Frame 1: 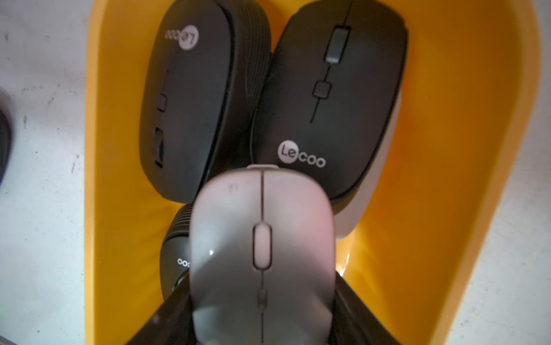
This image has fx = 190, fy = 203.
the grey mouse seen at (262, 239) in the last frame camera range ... 8.2 cm
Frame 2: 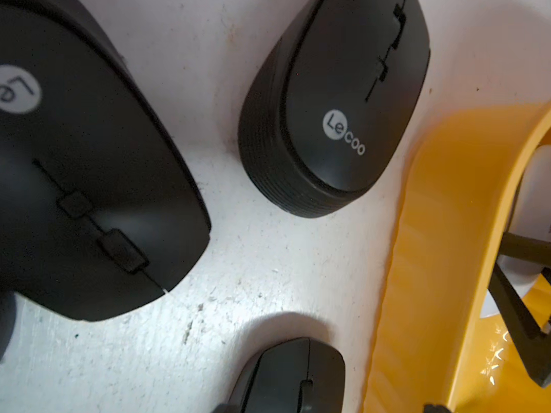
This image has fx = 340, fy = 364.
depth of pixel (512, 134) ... 12.3 cm
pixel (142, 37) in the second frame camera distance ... 12.2 cm
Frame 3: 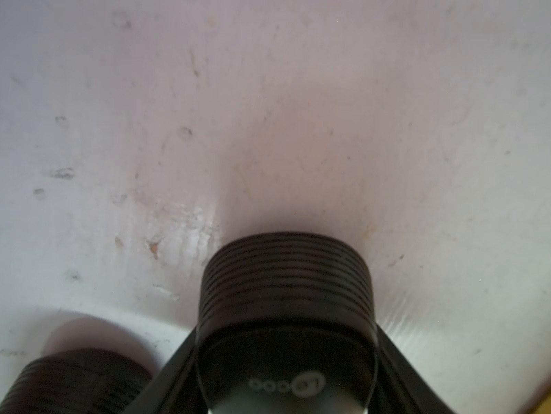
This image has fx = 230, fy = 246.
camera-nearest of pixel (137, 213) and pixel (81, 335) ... pixel (137, 213)
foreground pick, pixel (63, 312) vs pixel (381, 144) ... pixel (381, 144)
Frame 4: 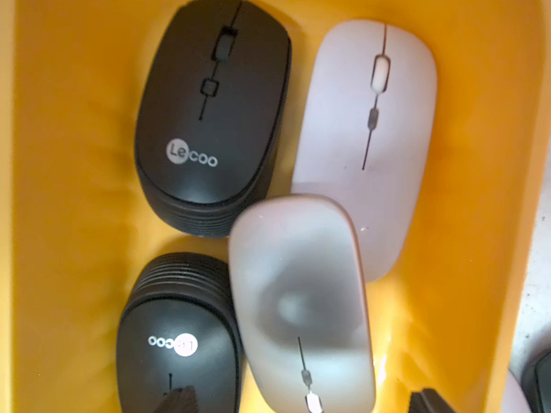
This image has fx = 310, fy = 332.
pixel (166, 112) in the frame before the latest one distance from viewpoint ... 6.8 cm
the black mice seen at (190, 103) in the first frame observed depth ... 8.2 cm
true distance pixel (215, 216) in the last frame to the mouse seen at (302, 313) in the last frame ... 5.3 cm
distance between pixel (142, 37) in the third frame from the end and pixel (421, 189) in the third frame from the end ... 12.5 cm
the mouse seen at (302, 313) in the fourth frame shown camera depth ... 12.9 cm
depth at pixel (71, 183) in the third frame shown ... 7.7 cm
